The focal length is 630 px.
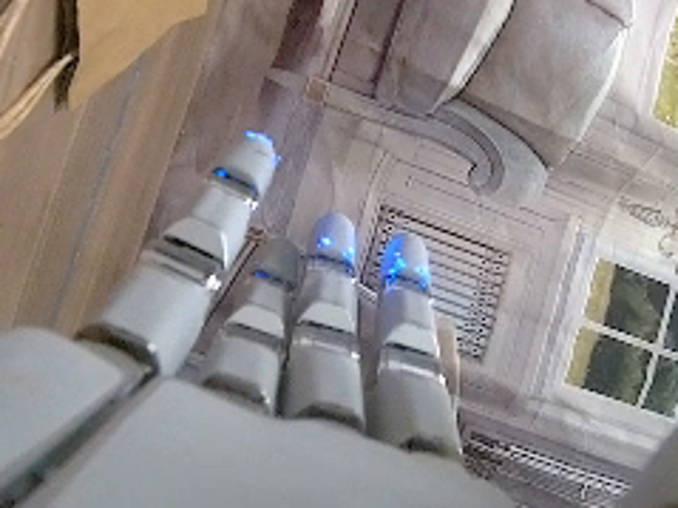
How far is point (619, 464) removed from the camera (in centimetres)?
85.4

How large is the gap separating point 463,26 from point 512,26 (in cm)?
5.6

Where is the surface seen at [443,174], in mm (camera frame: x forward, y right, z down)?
(808, 138, -93)

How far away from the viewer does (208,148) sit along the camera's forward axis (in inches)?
29.97

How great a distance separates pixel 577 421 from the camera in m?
0.836

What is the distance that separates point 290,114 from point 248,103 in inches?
1.95

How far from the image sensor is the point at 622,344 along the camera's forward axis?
839mm

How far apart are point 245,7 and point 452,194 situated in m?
0.323

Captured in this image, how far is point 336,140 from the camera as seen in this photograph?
0.779 m

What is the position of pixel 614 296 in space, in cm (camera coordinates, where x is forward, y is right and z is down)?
(83.6, 37.8, 5.4)

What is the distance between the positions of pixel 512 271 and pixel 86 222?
525 millimetres

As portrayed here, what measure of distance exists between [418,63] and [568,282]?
337 mm

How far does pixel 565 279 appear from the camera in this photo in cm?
82.7

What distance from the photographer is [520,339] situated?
32.36 inches

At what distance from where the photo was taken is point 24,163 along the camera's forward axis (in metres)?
0.358

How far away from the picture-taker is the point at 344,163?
31.35 inches

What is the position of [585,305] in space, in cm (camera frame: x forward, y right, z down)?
(83.1, 33.6, 6.4)
